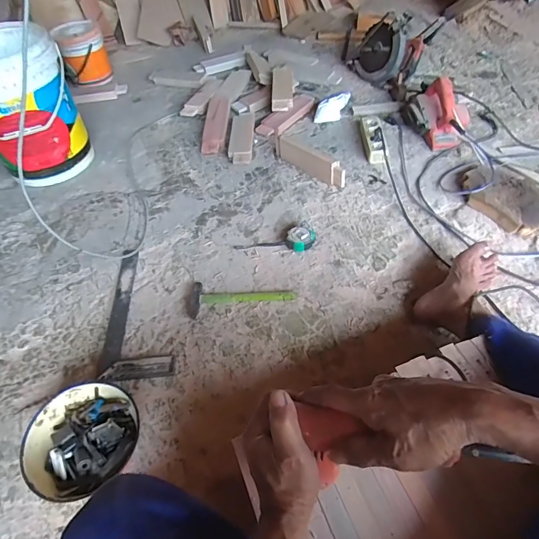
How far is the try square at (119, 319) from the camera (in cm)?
88.5
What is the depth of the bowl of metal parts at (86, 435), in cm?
66.9
